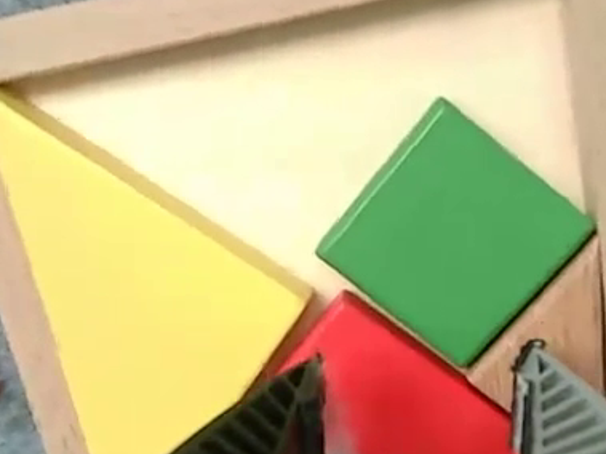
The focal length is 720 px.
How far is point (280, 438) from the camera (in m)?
0.106
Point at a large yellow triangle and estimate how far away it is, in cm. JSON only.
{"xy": [167, 314], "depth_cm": 13.1}
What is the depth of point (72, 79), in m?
0.129
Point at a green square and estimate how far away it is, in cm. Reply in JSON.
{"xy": [454, 232], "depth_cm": 12.6}
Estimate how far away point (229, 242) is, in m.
0.131
